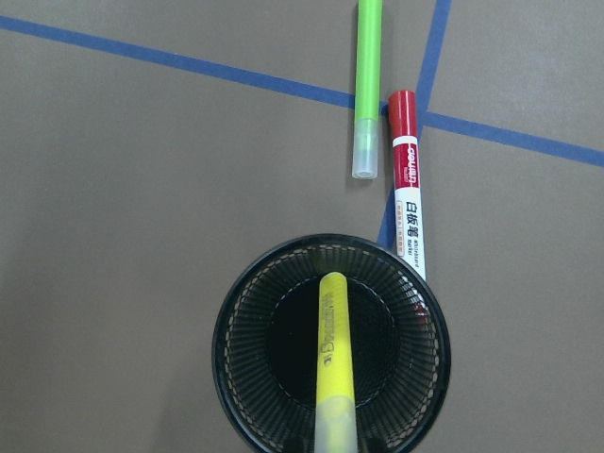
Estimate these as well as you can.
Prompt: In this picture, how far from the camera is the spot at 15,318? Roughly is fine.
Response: Around 28 centimeters.

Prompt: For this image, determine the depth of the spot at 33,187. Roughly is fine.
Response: Around 29 centimeters.

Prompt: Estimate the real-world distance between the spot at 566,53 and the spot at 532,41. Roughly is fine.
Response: Around 2 centimeters.

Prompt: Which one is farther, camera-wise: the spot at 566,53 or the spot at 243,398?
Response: The spot at 566,53.

